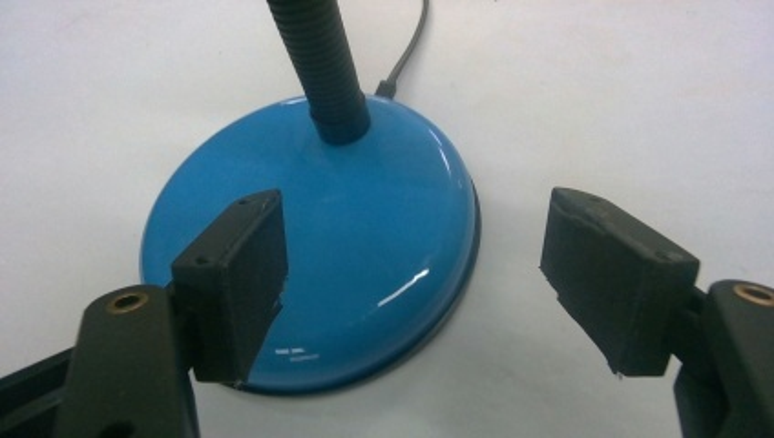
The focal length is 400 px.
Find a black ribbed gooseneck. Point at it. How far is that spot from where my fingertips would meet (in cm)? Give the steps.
Where the fingertips would meet: pixel (417, 241), depth ≈ 11.2 cm
Black ribbed gooseneck: pixel (307, 19), depth ≈ 12.7 cm
Forward = object depth - fingertip depth = 12.7 - 11.2 = 1.5 cm
Right of the fingertips ≈ -3.4 cm
Down from the fingertips ≈ -7.1 cm
Straight-line distance = sqrt(forward^2 + right^2 + down^2) = sqrt(1.5^2 + (-3.4)^2 + (-7.1)^2) = 8.0 cm
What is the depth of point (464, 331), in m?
0.144
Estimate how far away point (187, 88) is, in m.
0.260
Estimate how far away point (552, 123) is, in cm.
19.9
